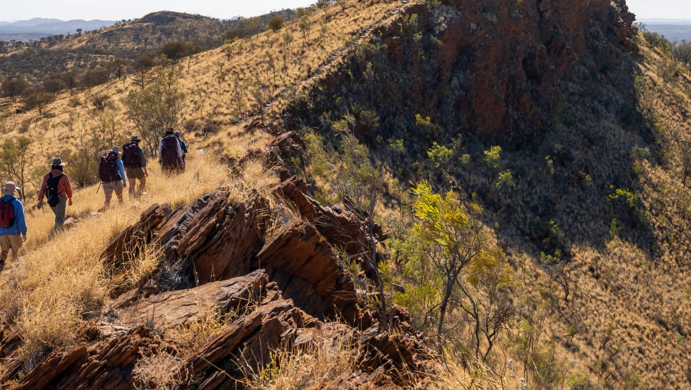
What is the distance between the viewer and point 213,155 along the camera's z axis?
59.7ft

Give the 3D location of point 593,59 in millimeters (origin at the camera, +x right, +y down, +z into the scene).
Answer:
(20631, -11318, 45123)

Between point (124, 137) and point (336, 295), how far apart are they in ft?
67.1

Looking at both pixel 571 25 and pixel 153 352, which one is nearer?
pixel 153 352

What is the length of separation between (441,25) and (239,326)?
102ft

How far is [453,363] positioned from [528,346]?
13755 millimetres

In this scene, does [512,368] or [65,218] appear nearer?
[65,218]

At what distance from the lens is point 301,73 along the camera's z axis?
29498mm

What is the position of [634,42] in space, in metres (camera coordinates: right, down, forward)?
(27.73, -14.72, 52.05)

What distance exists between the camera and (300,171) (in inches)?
726

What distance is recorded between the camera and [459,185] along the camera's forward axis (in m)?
29.7

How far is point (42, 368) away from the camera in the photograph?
5631mm

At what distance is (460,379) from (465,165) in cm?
2633

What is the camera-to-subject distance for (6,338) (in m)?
6.48

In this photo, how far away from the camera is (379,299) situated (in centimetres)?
990

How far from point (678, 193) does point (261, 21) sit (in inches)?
1657

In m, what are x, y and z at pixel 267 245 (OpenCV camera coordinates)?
(-1.16, 0.75, 8.56)

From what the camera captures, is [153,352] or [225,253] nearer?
[153,352]

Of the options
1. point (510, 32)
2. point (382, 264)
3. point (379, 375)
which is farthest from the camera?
point (510, 32)

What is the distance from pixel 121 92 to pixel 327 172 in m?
22.0

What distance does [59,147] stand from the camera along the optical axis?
87.3 ft

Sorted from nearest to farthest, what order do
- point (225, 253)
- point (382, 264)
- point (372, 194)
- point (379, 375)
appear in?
point (379, 375) → point (225, 253) → point (382, 264) → point (372, 194)

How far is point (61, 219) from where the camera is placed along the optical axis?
1169 cm
